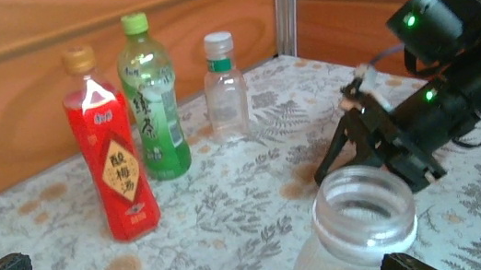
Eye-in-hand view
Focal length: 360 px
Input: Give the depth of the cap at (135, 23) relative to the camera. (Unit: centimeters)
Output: 40.8
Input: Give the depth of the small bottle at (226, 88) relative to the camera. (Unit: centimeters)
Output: 51.8
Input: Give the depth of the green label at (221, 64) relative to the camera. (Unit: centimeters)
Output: 50.3
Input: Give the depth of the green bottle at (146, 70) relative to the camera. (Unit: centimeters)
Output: 42.4
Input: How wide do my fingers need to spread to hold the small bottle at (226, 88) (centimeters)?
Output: 5.8
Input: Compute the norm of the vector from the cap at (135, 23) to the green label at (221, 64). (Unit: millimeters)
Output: 143
